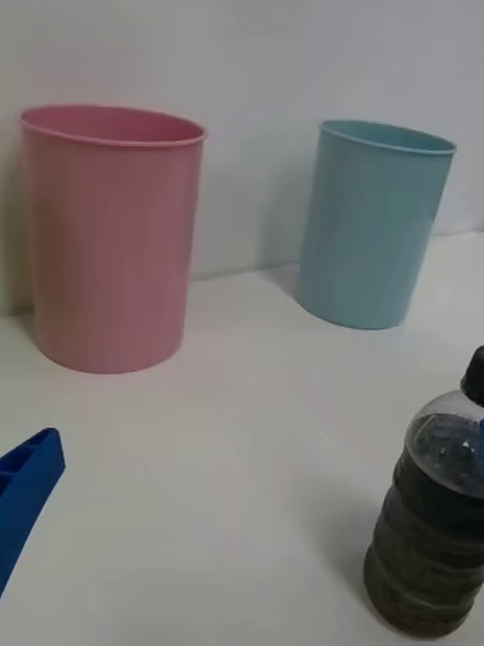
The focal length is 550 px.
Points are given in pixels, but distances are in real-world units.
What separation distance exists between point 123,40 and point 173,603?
1.629 ft

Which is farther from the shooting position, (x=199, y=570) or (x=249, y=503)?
(x=249, y=503)

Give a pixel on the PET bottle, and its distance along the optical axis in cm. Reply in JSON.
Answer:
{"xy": [443, 508], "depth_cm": 29.2}

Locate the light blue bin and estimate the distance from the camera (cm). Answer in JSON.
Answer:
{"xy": [369, 220], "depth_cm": 60.3}

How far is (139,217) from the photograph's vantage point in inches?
18.31

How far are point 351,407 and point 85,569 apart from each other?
27.4 centimetres

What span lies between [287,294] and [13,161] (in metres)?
0.359

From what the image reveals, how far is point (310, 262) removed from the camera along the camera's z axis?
2.213 feet

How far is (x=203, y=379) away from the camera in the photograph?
0.545 metres

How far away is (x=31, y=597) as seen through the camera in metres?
0.341

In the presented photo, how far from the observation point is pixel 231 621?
339 millimetres

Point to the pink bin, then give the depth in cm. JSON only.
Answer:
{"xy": [110, 234], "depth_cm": 46.6}

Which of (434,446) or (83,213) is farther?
(83,213)

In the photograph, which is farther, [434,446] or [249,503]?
[249,503]

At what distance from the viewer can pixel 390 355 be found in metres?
0.621

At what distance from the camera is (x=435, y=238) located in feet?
3.274

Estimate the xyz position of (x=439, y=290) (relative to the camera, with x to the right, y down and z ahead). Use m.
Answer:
(0.291, -0.048, 0.796)

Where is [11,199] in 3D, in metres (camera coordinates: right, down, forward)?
(-0.229, -0.124, 0.557)

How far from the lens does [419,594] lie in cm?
32.2
